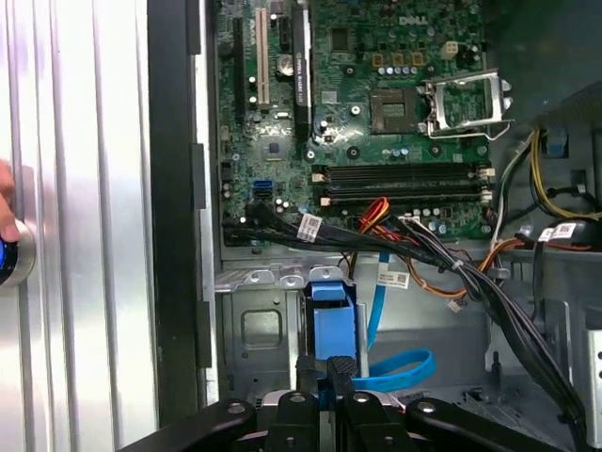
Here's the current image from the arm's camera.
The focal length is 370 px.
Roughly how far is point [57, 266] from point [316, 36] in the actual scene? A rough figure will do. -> ~32 cm
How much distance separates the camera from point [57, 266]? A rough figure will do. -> ~34 cm
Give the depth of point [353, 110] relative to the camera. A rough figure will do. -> ~33 cm
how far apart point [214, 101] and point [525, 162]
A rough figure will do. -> ~29 cm
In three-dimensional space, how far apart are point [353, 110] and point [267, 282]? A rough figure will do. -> ~21 cm
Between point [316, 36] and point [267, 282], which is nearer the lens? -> Point [267, 282]
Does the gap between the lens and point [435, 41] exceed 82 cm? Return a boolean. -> False
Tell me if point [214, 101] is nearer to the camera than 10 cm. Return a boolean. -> False
